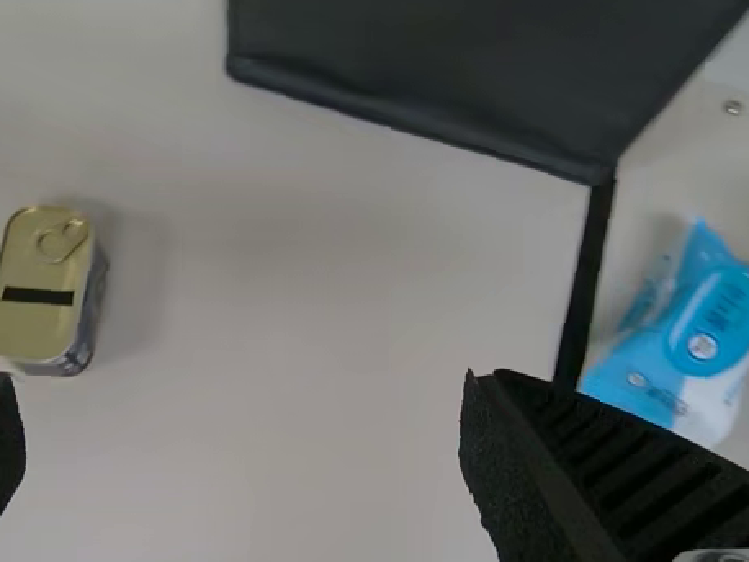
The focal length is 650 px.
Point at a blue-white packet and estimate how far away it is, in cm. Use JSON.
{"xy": [708, 312], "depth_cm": 38.8}
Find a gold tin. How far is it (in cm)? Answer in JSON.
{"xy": [48, 283], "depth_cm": 38.6}
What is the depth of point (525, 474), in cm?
8.7
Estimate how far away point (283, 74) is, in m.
0.47
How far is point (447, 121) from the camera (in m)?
0.47
